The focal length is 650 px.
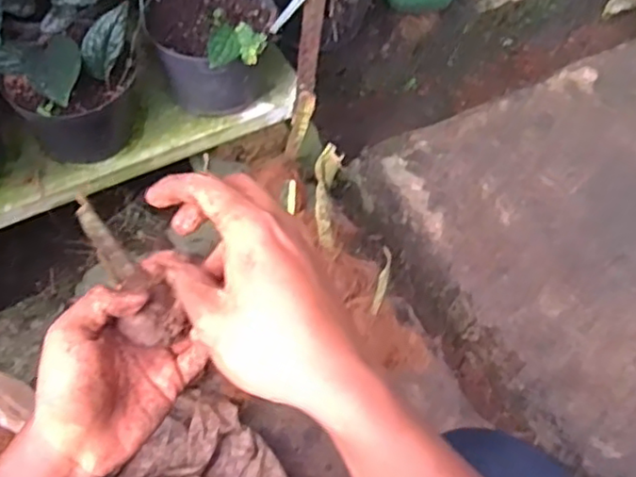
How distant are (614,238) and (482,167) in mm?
248

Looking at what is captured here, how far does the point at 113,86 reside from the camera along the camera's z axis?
835mm

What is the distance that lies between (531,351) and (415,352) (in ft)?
0.717

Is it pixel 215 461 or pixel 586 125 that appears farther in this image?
pixel 586 125

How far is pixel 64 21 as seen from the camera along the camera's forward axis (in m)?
0.872

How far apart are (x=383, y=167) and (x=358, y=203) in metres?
0.104

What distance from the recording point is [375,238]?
3.947 ft

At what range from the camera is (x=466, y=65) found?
147.4 cm

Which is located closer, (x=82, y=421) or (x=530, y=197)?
(x=82, y=421)

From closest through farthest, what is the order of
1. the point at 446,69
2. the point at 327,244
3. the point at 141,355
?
the point at 141,355 < the point at 327,244 < the point at 446,69

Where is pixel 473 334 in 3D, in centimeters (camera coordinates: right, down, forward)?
(25.1, 15.8, 108.2)

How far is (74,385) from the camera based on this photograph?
0.380m

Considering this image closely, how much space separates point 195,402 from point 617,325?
67.1 centimetres

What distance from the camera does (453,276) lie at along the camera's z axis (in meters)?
1.087

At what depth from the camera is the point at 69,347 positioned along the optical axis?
383 millimetres

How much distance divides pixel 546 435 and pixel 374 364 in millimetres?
305

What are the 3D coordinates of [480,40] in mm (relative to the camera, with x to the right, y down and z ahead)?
(347, -428, 1471)

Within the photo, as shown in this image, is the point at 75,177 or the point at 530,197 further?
the point at 530,197

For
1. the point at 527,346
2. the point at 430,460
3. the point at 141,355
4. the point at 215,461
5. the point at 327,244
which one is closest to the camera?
the point at 430,460

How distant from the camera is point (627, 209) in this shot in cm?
116.7

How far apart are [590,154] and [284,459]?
0.786 metres

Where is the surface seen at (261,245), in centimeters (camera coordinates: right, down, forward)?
(-2.8, 0.4, 31.9)

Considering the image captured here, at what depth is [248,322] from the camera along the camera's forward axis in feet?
1.040
